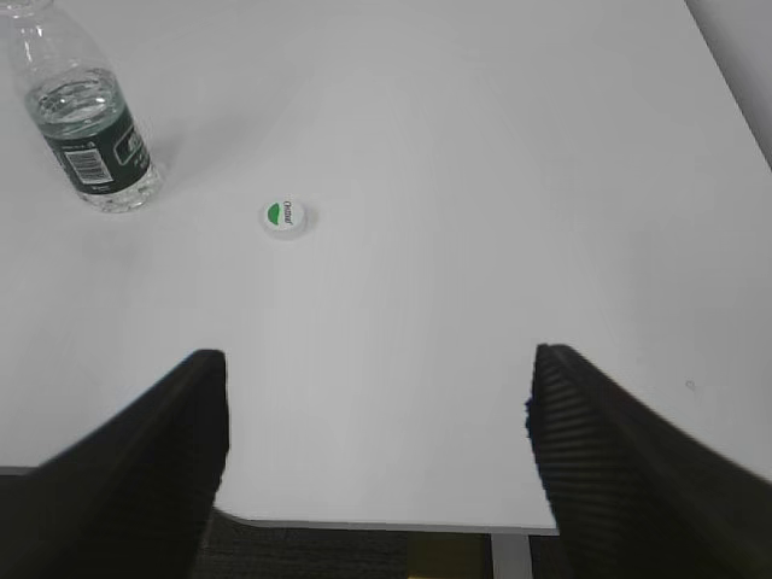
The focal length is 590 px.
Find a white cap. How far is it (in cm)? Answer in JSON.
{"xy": [282, 217], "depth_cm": 43.0}
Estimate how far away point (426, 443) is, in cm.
34.6
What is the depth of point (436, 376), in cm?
37.0
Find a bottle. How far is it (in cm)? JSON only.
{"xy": [68, 87], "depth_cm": 36.1}
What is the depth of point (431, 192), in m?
0.46
